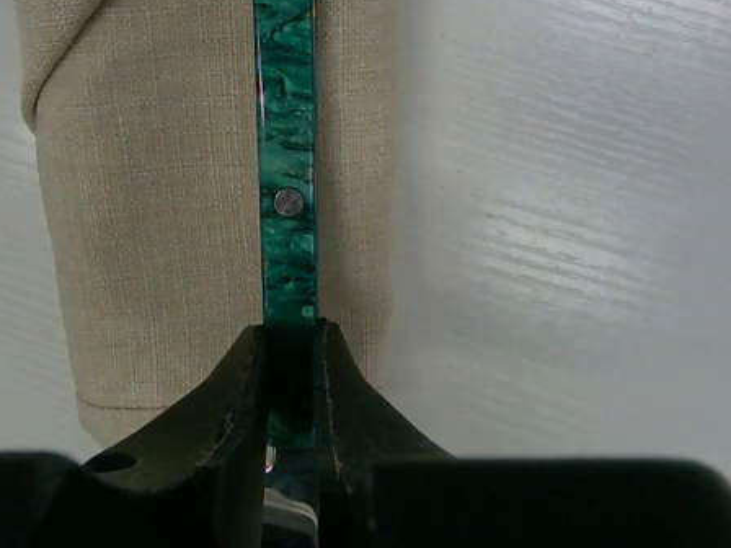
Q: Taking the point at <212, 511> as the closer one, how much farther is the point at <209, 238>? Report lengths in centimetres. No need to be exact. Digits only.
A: 9
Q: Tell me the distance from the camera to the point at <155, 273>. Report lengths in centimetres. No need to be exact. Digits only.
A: 16
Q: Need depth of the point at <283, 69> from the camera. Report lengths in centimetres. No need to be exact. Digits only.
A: 13
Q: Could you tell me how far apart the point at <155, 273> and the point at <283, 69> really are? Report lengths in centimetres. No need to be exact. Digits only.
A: 6
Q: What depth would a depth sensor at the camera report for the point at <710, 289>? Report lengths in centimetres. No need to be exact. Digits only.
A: 18
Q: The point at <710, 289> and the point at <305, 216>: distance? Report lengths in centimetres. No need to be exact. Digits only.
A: 11
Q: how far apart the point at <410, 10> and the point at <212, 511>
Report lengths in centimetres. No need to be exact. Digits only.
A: 12
